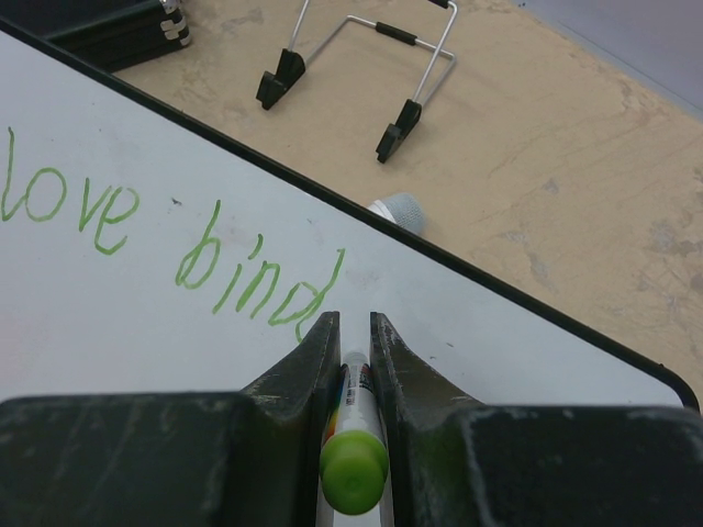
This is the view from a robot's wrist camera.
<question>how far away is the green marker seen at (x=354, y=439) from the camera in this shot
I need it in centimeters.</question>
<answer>~8 centimeters</answer>
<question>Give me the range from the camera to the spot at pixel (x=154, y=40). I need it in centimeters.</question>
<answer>~49 centimeters</answer>
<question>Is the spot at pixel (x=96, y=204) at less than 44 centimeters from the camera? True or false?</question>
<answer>true</answer>
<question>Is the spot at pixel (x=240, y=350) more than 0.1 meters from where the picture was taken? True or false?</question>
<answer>true</answer>
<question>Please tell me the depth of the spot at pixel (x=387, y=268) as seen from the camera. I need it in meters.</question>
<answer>~0.23 meters</answer>
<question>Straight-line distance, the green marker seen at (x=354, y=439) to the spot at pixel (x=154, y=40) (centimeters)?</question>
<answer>~56 centimeters</answer>
